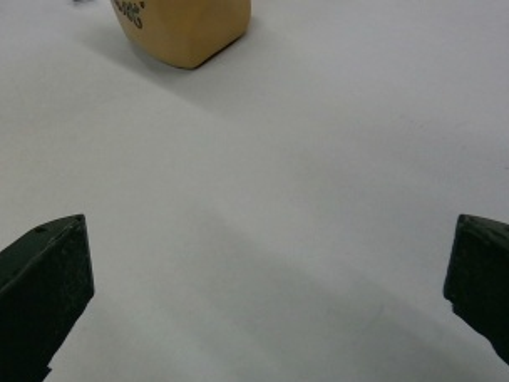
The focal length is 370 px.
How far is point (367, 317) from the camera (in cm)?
12.3
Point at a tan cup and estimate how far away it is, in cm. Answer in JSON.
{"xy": [183, 29], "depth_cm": 18.3}
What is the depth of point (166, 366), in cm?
12.4
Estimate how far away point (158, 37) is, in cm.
19.0
